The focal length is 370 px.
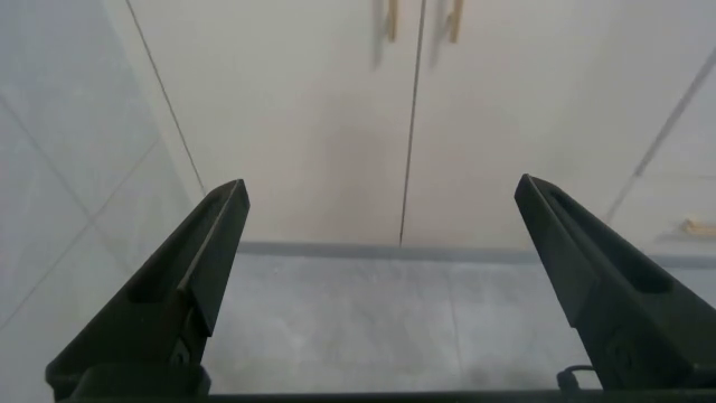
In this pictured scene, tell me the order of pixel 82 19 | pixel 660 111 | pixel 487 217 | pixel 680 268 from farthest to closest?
pixel 680 268
pixel 487 217
pixel 660 111
pixel 82 19

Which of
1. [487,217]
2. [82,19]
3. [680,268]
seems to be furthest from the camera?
[680,268]

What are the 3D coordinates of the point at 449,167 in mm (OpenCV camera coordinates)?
(163, -63, 634)

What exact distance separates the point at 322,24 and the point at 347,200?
0.320 meters

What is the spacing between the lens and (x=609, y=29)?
46.5 centimetres

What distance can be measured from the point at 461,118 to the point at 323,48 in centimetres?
23.1

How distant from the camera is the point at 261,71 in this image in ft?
1.729

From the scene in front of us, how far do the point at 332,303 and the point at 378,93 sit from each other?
0.474 metres

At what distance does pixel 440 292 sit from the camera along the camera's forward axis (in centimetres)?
82.8

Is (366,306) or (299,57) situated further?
(366,306)

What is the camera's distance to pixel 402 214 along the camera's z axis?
0.723 m

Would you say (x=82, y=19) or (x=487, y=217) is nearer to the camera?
(x=82, y=19)

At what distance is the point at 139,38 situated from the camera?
50.3cm

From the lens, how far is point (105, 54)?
19.19 inches

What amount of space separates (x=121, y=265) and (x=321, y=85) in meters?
0.399

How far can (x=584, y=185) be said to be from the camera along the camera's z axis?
0.644 meters

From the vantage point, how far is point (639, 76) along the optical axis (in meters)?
0.506

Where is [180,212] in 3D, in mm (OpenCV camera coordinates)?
(-328, 16, 688)

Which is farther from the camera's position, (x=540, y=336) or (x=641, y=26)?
(x=540, y=336)

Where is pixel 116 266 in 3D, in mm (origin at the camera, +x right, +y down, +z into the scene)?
(-349, 93, 534)

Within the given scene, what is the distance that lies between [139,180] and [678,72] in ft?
2.613

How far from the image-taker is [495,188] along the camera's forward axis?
66.3 centimetres

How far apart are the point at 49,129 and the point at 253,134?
0.261 meters
